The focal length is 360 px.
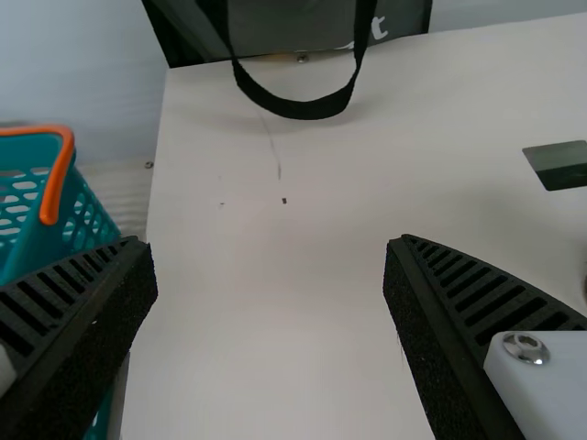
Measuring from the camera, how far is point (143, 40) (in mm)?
594

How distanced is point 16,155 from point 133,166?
20.5 centimetres

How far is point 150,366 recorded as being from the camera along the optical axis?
0.26 m

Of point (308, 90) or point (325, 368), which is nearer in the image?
point (325, 368)

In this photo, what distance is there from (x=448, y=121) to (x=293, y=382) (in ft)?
0.96

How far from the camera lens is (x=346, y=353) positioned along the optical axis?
25.7cm

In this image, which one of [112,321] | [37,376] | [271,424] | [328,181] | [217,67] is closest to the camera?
[37,376]

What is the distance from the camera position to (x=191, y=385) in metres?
0.25

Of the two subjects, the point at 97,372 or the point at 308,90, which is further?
the point at 308,90

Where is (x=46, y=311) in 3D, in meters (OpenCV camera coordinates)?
(-0.059, 0.023, 0.084)

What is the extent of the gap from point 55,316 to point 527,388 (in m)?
0.10

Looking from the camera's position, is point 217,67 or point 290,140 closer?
point 290,140

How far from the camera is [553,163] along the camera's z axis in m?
0.33

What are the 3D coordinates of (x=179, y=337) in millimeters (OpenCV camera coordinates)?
(-87, 94, 271)

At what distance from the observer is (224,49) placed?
1.377 feet

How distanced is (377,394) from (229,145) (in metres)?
0.27

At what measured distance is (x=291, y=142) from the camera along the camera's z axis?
36.8 centimetres

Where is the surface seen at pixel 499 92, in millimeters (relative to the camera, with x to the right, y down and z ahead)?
(223, -133, 384)

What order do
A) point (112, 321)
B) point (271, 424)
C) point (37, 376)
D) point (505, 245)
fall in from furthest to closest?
point (505, 245) → point (271, 424) → point (112, 321) → point (37, 376)

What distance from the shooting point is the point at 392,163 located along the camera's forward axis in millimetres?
344

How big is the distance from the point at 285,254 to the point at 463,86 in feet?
0.91

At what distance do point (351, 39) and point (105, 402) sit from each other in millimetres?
470

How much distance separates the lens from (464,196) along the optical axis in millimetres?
318
